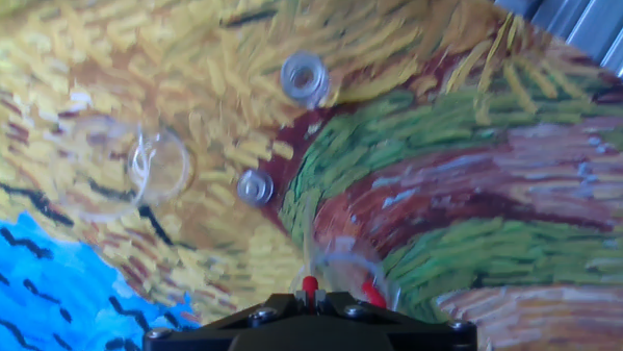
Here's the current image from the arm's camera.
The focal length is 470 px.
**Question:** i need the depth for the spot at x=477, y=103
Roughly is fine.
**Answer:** In camera coordinates, the spot at x=477, y=103 has a depth of 46 centimetres.

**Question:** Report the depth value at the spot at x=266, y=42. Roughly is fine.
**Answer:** The scene depth at the spot at x=266, y=42 is 48 centimetres.

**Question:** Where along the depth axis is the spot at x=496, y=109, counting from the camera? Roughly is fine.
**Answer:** Looking through the camera, the spot at x=496, y=109 is about 46 centimetres away.

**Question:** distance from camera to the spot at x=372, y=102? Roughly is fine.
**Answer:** The camera is separated from the spot at x=372, y=102 by 47 centimetres.

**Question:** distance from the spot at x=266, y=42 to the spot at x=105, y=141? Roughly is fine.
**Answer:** Measured in 3D, the distance from the spot at x=266, y=42 to the spot at x=105, y=141 is 20 centimetres.

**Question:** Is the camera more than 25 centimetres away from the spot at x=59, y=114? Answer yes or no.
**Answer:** yes

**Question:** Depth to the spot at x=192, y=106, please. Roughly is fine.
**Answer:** The camera is separated from the spot at x=192, y=106 by 49 centimetres.

